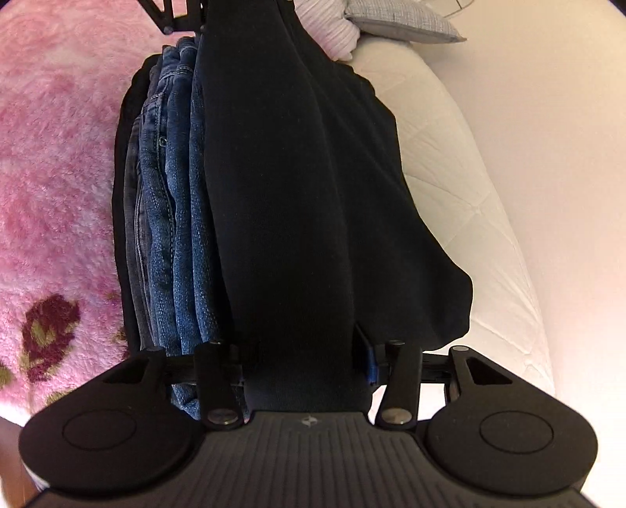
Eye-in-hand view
[request] From this vantage point, how far off is the surface at (315, 294)?
[reply] about 0.117 m
[request] Distance from camera to the surface at (103, 364): does it exceed 0.4 m? Reply YES or NO.
[reply] NO
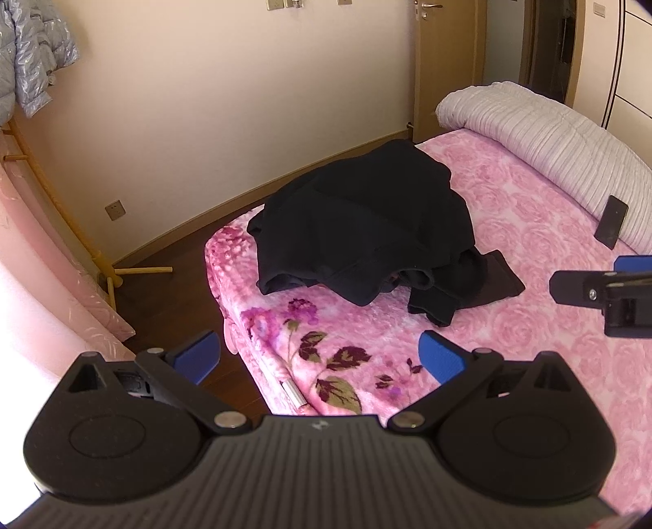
[request] From this vantage point, how far off is the surface at (287, 7)?
[reply] about 1.198 m
[request] Distance from camera to the surface at (320, 252): does it exceed 0.3 m? Reply YES or NO.
[reply] YES
